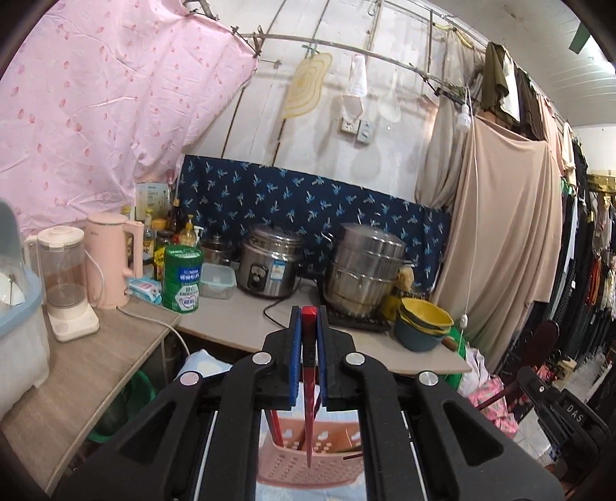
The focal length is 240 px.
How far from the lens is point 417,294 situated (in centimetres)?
99.6

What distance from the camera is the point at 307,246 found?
116.8 cm

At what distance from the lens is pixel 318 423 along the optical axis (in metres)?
0.28

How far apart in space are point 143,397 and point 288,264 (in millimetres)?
712

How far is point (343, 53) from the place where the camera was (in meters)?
1.02

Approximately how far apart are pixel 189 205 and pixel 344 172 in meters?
0.83

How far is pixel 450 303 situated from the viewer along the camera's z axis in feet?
3.54

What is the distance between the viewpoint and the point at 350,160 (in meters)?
1.18

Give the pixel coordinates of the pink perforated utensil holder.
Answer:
(285,468)

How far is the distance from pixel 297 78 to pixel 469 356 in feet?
5.15

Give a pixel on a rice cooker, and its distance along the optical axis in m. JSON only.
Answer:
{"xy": [270, 266], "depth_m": 0.864}

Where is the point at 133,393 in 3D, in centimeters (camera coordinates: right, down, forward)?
(-53.0, 43.3, 47.0)

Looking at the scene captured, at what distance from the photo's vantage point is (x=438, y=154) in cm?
108.2

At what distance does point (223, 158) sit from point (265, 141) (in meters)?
0.24

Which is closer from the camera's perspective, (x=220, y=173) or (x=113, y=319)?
(x=113, y=319)

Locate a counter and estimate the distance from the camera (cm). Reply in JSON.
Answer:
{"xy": [239, 328], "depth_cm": 67.2}

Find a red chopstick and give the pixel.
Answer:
(308,424)

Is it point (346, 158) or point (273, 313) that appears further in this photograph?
point (346, 158)

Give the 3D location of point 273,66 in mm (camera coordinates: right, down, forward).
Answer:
(-199, -1031, 1024)

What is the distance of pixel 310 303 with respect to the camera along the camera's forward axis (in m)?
0.97

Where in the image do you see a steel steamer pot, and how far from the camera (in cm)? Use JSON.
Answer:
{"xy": [366, 270], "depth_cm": 80.1}
